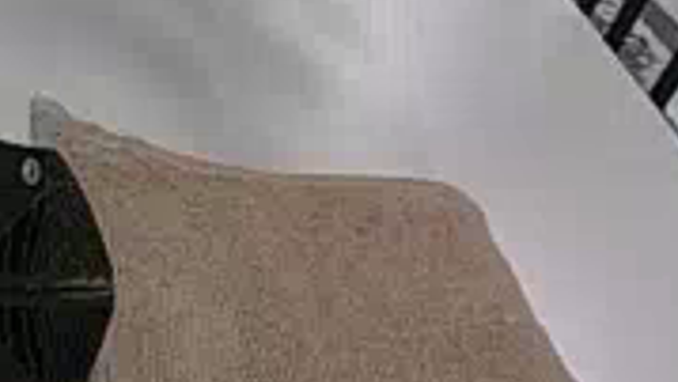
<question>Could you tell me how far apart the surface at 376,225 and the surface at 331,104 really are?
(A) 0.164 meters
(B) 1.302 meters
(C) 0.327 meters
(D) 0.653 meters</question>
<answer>A</answer>
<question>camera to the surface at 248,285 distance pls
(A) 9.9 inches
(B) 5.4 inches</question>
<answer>A</answer>
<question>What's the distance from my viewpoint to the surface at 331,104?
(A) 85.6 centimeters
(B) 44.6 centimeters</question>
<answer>B</answer>
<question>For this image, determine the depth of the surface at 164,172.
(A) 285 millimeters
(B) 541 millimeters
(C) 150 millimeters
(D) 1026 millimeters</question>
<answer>A</answer>
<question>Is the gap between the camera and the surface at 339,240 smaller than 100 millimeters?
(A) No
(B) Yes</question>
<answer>A</answer>
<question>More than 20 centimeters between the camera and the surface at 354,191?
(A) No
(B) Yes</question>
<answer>B</answer>
